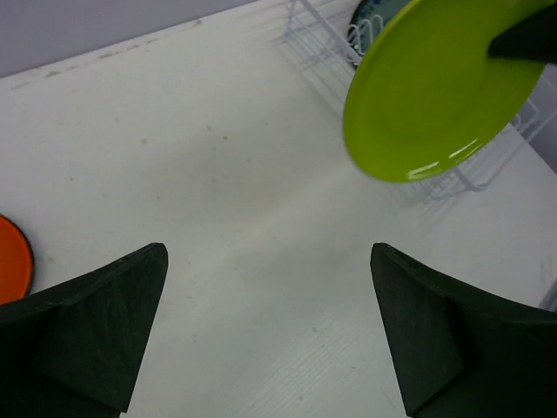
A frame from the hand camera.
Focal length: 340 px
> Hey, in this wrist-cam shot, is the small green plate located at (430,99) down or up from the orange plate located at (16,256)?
Up
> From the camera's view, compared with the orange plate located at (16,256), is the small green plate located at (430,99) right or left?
Right
